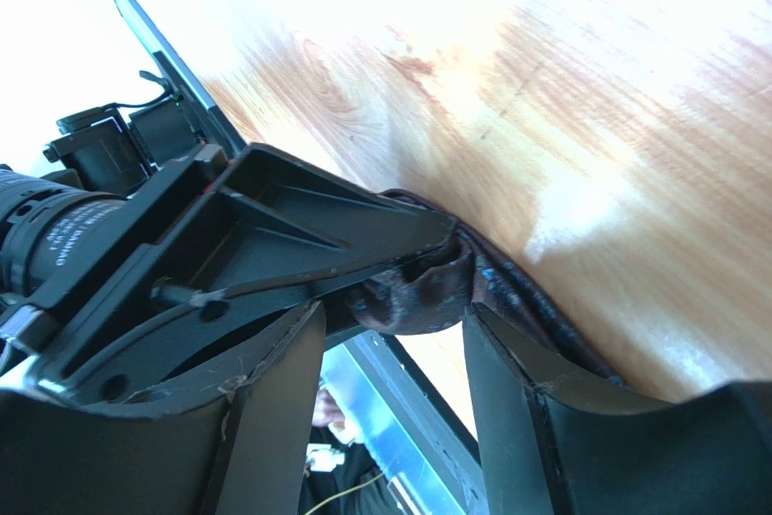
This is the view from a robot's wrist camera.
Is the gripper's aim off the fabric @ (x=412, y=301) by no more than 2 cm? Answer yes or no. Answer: yes
